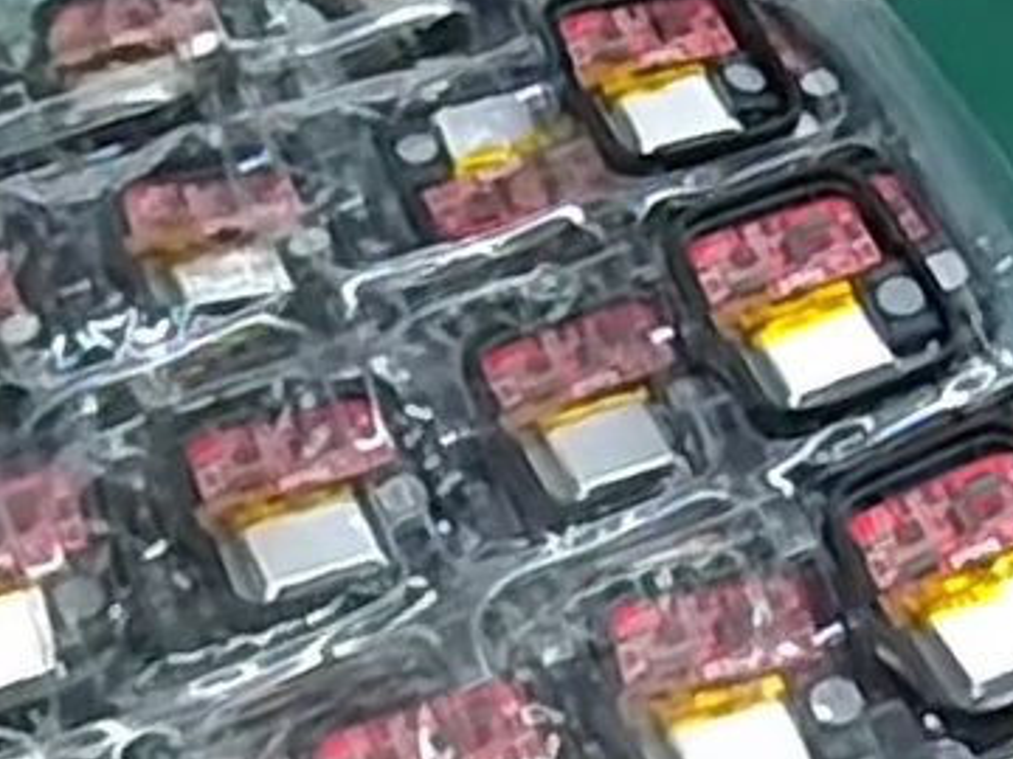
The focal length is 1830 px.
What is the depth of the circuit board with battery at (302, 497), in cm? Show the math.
Endpoints: (198, 509), (396, 455)
Real size ≈ 3.2 cm
Size in the image = √((396 - 198)² + (509 - 455)²) = 205 px
Distance = focal length · real size / size in the image = 1830 · 3.2 / 205 = 28.6 cm
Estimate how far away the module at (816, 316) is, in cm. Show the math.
Endpoints: (689, 343), (925, 249)
Real size ≈ 4.0 cm
Size in the image = √((925 - 689)² + (343 - 249)²) = 254 px
Distance = focal length · real size / size in the image = 1830 · 4.0 / 254 = 28.8 cm
